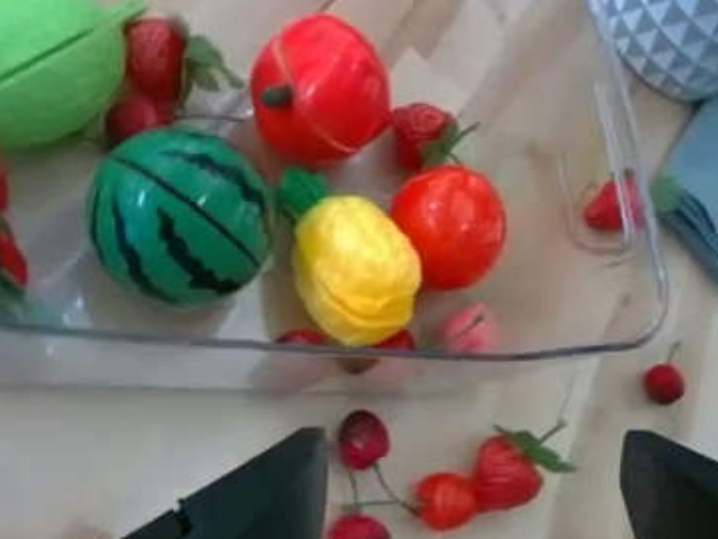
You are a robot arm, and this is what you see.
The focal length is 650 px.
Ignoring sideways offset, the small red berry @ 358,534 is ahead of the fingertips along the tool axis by 10.8 cm.
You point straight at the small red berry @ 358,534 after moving 3.3 cm to the left and 9.5 cm down.
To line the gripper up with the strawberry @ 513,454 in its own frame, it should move 3.0 cm to the right and 8.2 cm down.
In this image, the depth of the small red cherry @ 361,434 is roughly 25.6 cm.
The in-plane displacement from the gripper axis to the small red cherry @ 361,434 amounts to 3.3 cm to the left and 6.6 cm down.
